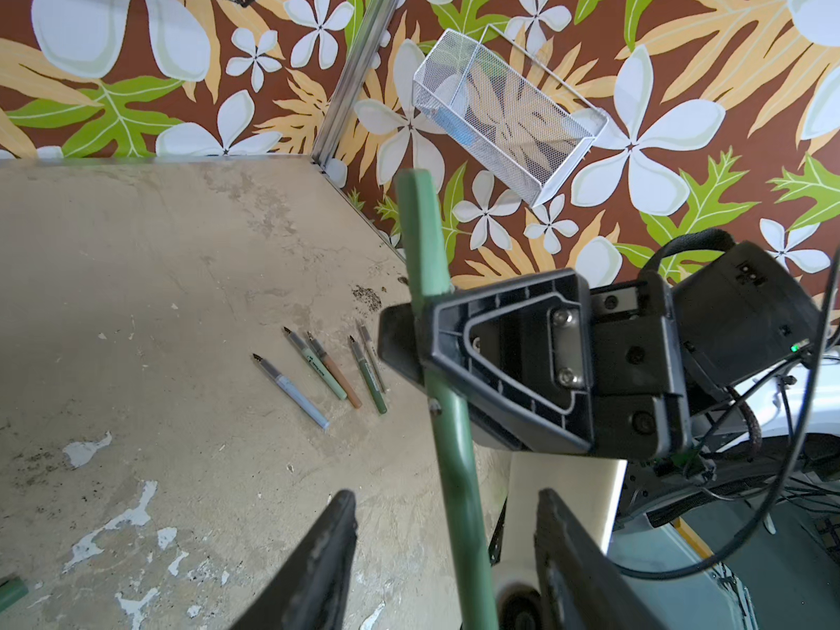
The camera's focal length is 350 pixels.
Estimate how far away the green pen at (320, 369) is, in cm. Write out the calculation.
Real span ≈ 12.4 cm
Endpoints: (284, 327), (346, 398)
Span in pixels = √((346 − 284)² + (398 − 327)²) = 94 px
Distance from the camera = focal length × real span / span in pixels = 350 × 12.4 / 94 = 46.2 cm
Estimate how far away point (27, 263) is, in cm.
35.4
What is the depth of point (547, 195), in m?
0.572
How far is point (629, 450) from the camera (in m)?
0.123
